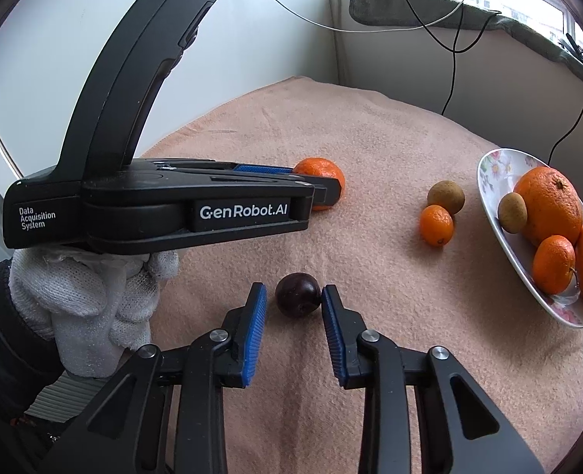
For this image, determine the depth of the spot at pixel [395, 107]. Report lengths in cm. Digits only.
26.5
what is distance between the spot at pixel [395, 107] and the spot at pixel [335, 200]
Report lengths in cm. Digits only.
21.8
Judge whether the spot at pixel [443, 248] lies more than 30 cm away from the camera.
no
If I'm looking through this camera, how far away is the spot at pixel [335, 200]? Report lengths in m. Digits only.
0.155
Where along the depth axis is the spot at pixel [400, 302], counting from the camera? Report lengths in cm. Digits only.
12.4
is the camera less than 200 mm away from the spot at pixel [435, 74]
no
